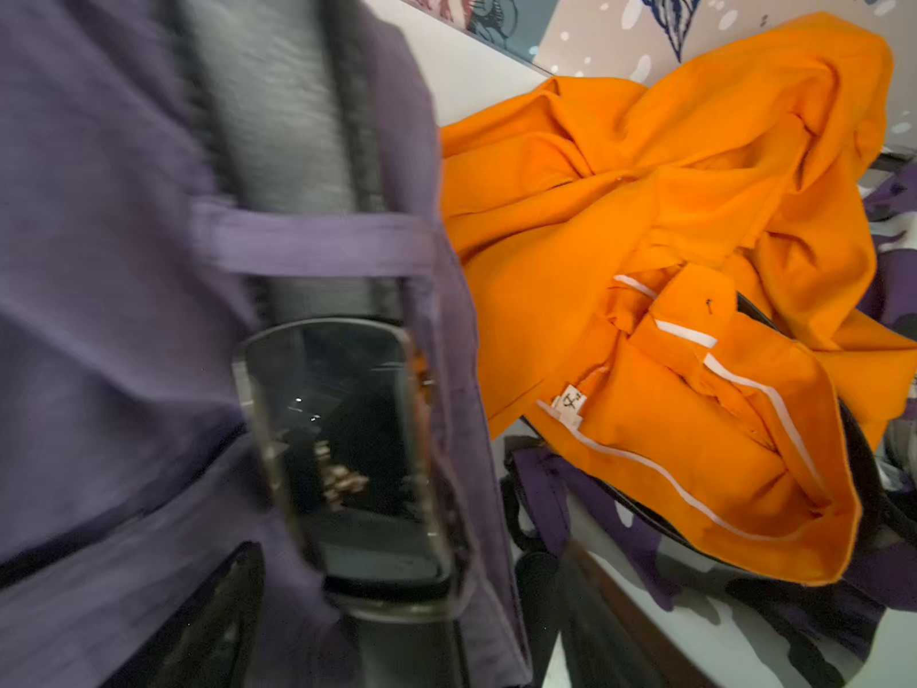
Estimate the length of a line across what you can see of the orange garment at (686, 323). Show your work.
True size ≈ 35.3 cm
Endpoints: (661, 80), (710, 554)
Apparent size = sqrt((710 - 661)^2 + (554 - 80)^2) = 477 px
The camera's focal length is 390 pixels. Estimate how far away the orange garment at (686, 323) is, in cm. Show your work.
Distance = focal length * true size / apparent size = 390 * 35.3 / 477 = 28.9 cm
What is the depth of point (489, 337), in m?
0.253
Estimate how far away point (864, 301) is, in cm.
29.1
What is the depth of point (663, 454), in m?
0.290
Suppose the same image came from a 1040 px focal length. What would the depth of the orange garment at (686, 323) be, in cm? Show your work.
Distance = focal length * true size / apparent size = 1040 * 35.3 / 477 = 77.0 cm
